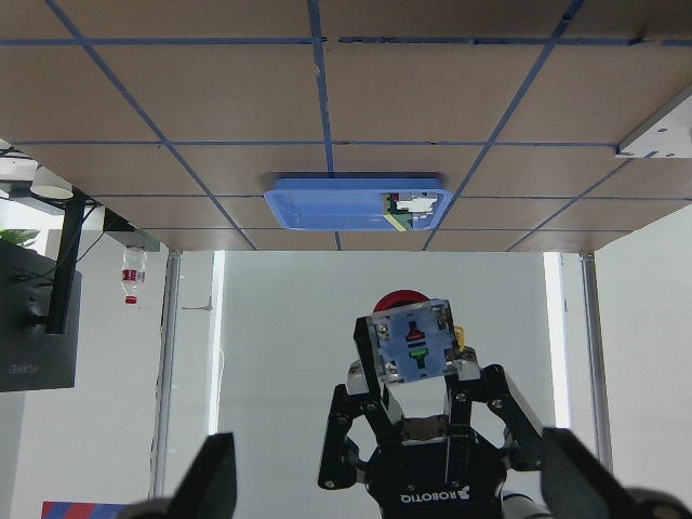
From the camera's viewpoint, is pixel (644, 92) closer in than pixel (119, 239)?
yes
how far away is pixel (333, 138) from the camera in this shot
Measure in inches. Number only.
28.7
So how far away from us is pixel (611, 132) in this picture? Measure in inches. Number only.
27.7
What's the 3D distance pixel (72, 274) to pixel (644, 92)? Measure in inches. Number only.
46.7
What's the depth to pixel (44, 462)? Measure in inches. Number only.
101.2
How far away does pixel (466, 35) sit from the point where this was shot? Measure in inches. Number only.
19.5
